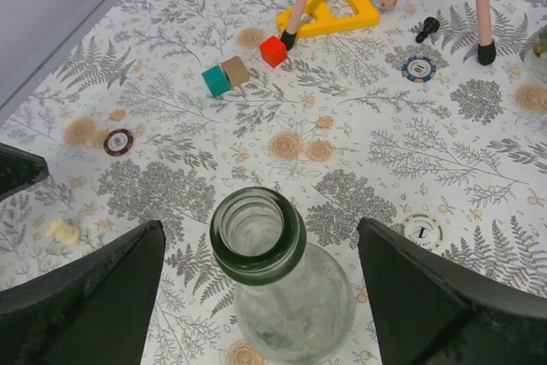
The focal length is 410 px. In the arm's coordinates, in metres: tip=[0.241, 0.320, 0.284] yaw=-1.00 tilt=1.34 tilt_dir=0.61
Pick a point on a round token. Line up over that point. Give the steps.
Round token: pixel (419, 69)
Going straight down, the gripper lands at: (260, 228)
Offset right in the picture ≈ 0.149 m
Offset up in the picture ≈ 0.292 m
Picture right, in the arm's axes = (cos(yaw), sin(yaw)) = (cos(-1.00), sin(-1.00)) = (0.540, -0.841)
Picture up, in the arm's axes = (-sin(yaw), cos(yaw)) = (0.841, 0.540)
Move = offset right × picture right + offset up × picture up = 0.149 × (0.540, -0.841) + 0.292 × (0.841, 0.540) = (0.326, 0.032) m
Target = tip + move = (0.241, 0.320) + (0.326, 0.032) = (0.567, 0.352) m
Distance to move = √(0.326² + 0.032²) = 0.328 m
Already lined up (within 0.02 m)? 0.328 ≥ 0.02, so no
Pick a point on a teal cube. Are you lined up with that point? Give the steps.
Teal cube: pixel (216, 78)
Going straight down, the gripper lands at: (260, 228)
Offset right in the picture ≈ -0.101 m
Offset up in the picture ≈ 0.289 m
Picture right, in the arm's axes = (cos(yaw), sin(yaw)) = (cos(-1.00), sin(-1.00)) = (0.540, -0.841)
Picture up, in the arm's axes = (-sin(yaw), cos(yaw)) = (0.841, 0.540)
Move = offset right × picture right + offset up × picture up = -0.101 × (0.540, -0.841) + 0.289 × (0.841, 0.540) = (0.189, 0.241) m
Target = tip + move = (0.241, 0.320) + (0.189, 0.241) = (0.430, 0.561) m
Distance to move = √(0.189² + 0.241²) = 0.306 m
Lined up (within 0.02 m)? 0.306 ≥ 0.02, so no
